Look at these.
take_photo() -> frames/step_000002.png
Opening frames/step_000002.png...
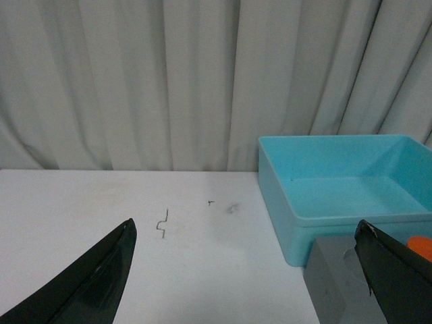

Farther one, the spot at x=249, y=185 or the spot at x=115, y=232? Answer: spot at x=249, y=185
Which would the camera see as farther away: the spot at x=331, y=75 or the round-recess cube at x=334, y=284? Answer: spot at x=331, y=75
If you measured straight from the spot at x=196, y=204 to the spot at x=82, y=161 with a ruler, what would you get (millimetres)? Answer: 279
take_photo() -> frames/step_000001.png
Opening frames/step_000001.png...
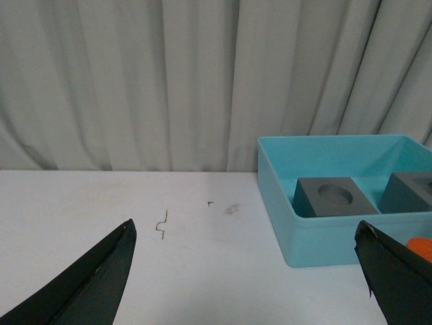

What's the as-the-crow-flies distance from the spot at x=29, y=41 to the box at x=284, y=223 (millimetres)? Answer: 493
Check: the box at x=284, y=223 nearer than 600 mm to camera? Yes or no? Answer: Yes.
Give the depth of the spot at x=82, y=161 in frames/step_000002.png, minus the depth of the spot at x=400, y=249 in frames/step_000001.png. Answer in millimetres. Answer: 507
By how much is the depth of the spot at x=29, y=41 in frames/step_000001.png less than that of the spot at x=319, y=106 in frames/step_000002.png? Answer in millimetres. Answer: 88
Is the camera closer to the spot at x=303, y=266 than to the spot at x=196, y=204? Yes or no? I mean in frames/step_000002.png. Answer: Yes.
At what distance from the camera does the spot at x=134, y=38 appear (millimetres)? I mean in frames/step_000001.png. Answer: 448
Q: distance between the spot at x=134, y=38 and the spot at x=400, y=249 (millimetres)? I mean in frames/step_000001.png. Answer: 477
